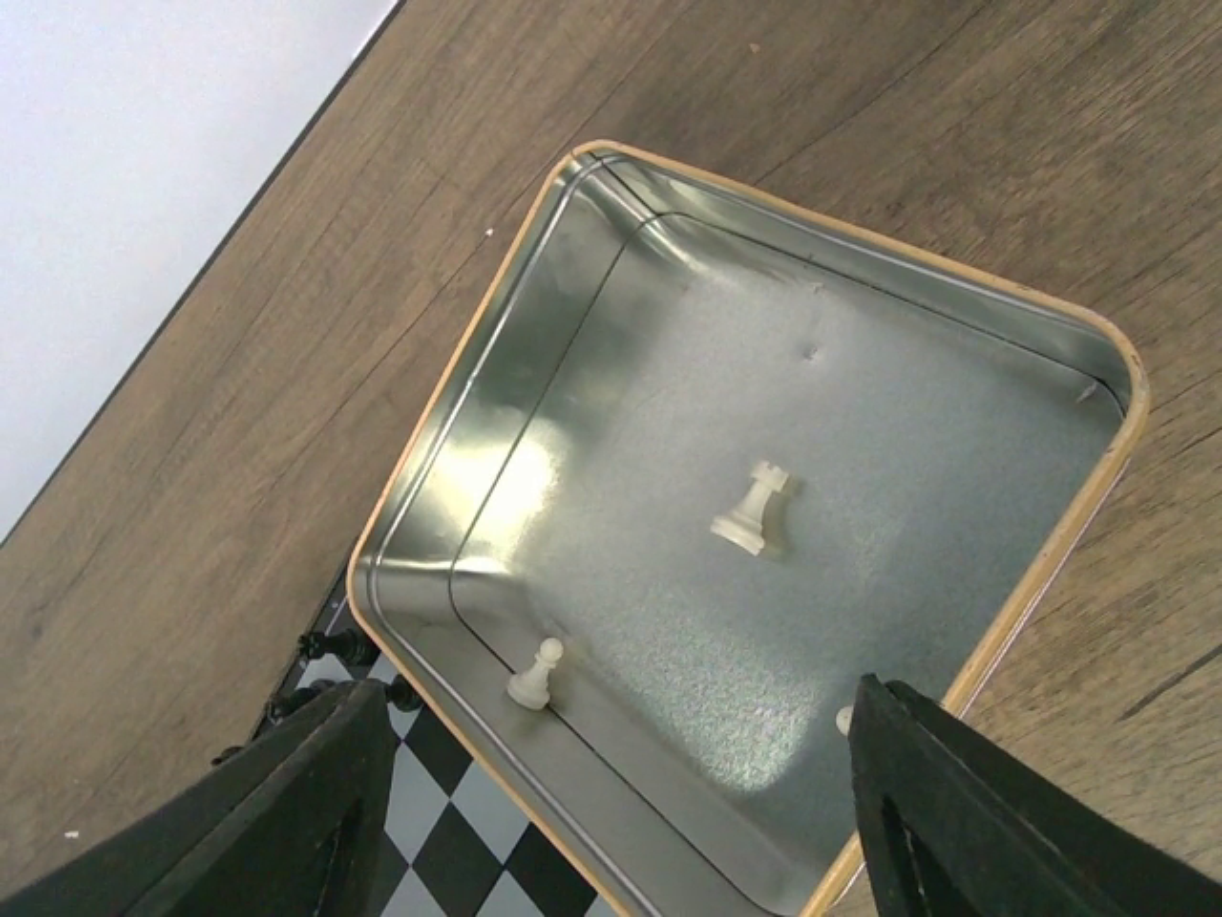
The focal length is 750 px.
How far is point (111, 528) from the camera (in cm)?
47.2
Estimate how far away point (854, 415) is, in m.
0.234
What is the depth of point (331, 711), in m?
0.084
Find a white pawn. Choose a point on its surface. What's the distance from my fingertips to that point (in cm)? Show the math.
Where the fingertips would meet: at (619, 727), depth: about 9.5 cm
White pawn: at (527, 686), depth: about 26.4 cm
Ahead = object depth - fingertip depth = 26.4 - 9.5 = 16.9 cm
Right of the fingertips: about -3.0 cm
Down from the fingertips: about 4.7 cm
Distance = sqrt(ahead^2 + right^2 + down^2) = sqrt(16.9^2 + (-3.0)^2 + 4.7^2) = 17.8 cm
